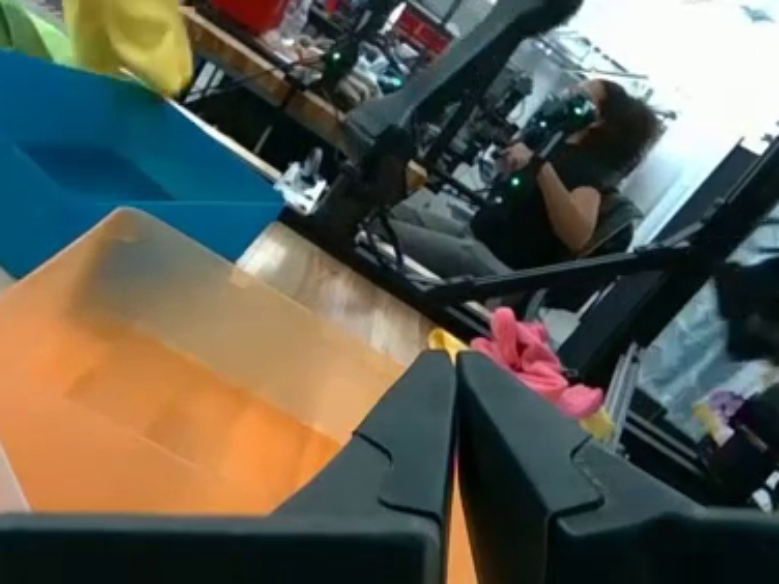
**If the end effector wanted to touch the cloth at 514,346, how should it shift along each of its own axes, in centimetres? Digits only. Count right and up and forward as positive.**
[8.3, -19.2, 39.7]

